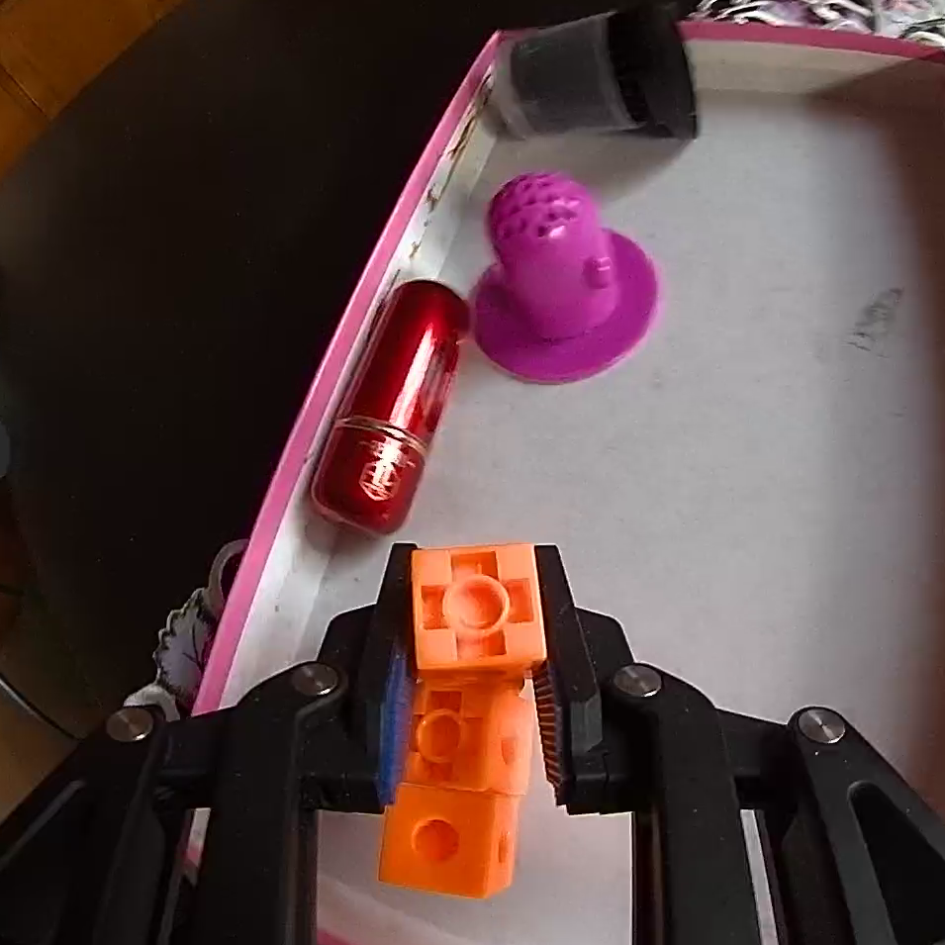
the red capsule at (392, 409) major axis length:
7.1 cm
the orange blocks at (461, 711)/the red capsule at (392, 409) farther from lens:
the red capsule
width of the red capsule at (392, 409) in scene:
2.6 cm
